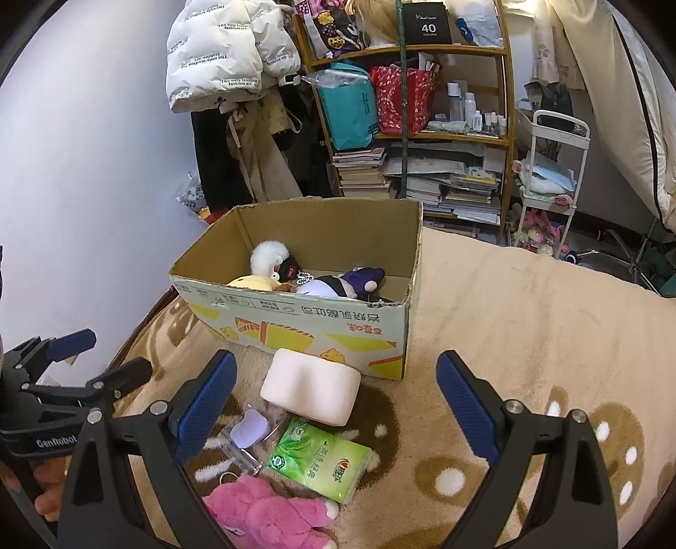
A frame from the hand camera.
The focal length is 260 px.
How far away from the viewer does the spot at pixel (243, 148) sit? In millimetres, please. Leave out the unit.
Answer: 853
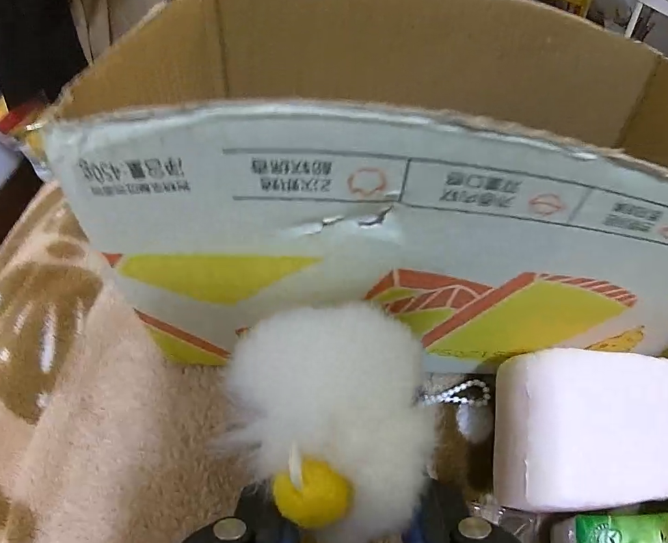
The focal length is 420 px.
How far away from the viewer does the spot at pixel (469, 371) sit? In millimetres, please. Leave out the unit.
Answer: 156
